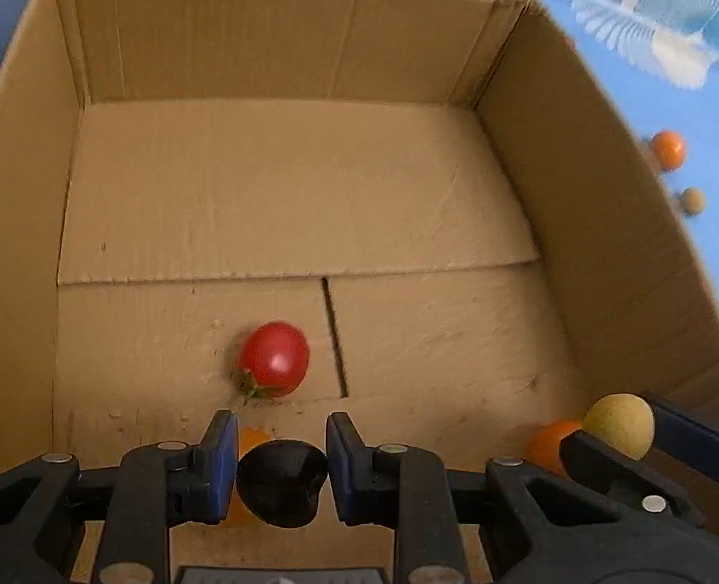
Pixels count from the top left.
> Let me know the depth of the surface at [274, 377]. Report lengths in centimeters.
around 21.8 cm
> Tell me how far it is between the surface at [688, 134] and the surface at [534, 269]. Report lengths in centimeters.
around 36.0 cm
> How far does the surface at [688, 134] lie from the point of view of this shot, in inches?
around 19.1 in
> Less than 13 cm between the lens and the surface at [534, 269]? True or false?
false
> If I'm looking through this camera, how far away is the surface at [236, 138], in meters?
around 0.297 m
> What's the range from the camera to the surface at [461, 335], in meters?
around 0.272 m
